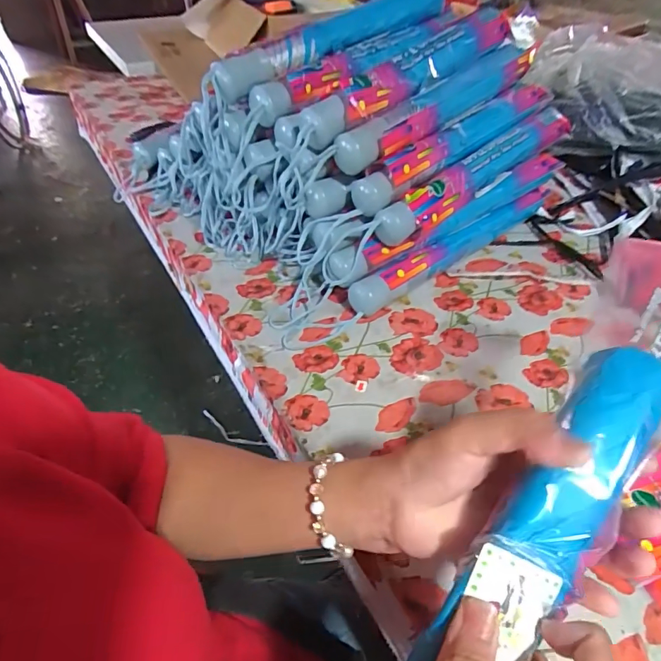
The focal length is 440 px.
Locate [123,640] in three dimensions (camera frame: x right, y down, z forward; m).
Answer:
(-0.078, 0.118, 0.164)

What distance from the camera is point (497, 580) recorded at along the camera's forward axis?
0.180 metres

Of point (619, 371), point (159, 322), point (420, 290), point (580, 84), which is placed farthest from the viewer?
point (159, 322)

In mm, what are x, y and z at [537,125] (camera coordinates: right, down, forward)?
(267, -257, 574)

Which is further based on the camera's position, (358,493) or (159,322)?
(159,322)

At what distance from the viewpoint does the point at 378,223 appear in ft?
1.511

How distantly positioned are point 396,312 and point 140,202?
424 millimetres

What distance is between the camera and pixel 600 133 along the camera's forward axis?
0.697m

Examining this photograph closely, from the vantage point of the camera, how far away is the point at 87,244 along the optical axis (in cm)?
188.6

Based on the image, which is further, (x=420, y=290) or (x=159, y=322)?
(x=159, y=322)

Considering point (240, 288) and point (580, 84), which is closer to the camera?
point (240, 288)

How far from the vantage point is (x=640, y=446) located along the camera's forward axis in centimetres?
19.1

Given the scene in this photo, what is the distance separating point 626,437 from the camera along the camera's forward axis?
7.52 inches

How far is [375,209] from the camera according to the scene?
1.540ft

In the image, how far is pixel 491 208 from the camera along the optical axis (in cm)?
54.5

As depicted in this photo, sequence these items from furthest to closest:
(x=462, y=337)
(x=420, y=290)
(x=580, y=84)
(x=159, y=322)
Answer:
(x=159, y=322) → (x=580, y=84) → (x=420, y=290) → (x=462, y=337)

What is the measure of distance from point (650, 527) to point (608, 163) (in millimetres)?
684

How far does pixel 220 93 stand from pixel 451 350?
0.354 m

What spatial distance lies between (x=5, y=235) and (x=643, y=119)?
2156 mm

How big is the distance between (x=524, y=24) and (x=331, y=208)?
861mm

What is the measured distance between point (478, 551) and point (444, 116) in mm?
472

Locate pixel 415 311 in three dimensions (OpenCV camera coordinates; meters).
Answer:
(0.096, -0.018, 0.481)

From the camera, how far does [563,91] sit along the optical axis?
0.734 meters
